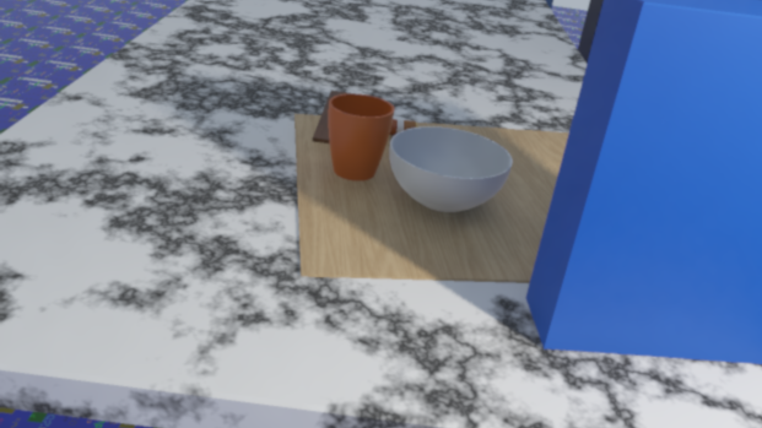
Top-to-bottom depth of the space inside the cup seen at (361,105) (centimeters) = 5.2
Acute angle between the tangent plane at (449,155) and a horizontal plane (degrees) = 61
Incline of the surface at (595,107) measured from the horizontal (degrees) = 90
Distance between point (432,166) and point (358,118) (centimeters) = 7.9
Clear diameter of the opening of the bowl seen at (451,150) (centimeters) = 8.6
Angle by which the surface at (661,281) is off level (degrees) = 90
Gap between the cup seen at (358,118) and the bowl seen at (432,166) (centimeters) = 0.6
